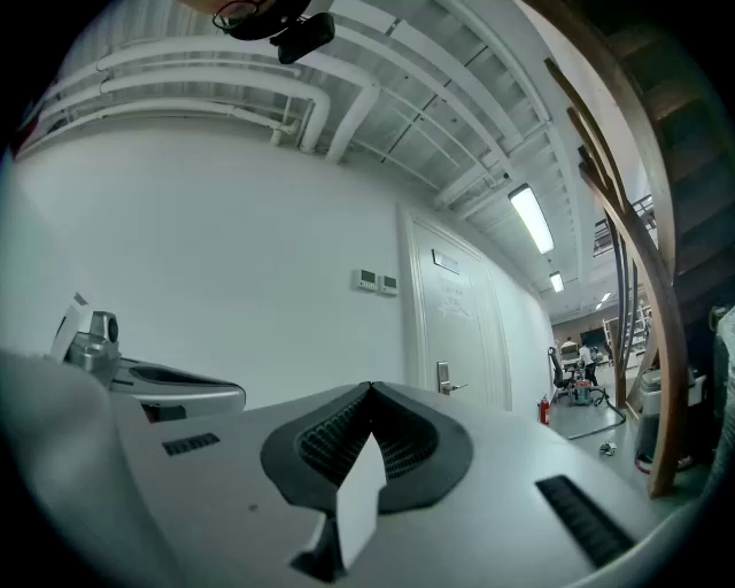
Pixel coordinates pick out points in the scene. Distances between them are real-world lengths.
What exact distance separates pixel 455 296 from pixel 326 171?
1.112m

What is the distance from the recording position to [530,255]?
2301 mm

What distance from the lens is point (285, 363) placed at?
1.566 feet

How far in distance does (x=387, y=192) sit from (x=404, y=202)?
0.151 meters

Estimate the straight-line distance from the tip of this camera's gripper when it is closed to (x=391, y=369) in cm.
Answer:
62.0

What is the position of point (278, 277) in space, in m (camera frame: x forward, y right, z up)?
(0.554, -0.319, 0.059)

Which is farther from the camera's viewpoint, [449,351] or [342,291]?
[449,351]

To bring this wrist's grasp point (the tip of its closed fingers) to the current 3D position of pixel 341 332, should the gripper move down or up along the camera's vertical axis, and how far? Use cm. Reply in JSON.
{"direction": "down", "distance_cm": 8.3}

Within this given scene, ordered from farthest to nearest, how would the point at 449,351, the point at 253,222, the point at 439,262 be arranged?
the point at 439,262, the point at 449,351, the point at 253,222

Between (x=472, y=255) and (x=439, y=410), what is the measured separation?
5.753 ft

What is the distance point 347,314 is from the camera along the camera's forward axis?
2.128 feet

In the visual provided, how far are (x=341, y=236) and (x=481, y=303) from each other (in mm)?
1222

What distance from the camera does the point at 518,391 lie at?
1.328m

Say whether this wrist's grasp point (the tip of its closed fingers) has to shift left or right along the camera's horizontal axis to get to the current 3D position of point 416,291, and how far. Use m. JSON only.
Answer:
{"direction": "right", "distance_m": 0.233}

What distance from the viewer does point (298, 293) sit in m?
0.574

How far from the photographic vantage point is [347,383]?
558mm

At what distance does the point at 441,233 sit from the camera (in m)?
1.274

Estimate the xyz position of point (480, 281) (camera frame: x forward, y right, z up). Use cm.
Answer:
(141.4, 98.1, 11.4)

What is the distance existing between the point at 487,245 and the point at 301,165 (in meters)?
2.245

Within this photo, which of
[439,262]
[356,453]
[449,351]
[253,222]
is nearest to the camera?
[356,453]

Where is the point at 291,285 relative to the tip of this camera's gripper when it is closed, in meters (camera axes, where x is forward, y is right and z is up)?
(0.463, -0.271, 0.085)

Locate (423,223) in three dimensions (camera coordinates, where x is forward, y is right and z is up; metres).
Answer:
(1.177, 0.373, 0.515)

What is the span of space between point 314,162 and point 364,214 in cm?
43.9

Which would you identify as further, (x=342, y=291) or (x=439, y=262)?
(x=439, y=262)

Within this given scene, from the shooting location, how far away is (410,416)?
0.232 ft

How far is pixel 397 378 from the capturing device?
2.201 ft

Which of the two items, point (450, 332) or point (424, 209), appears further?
point (424, 209)
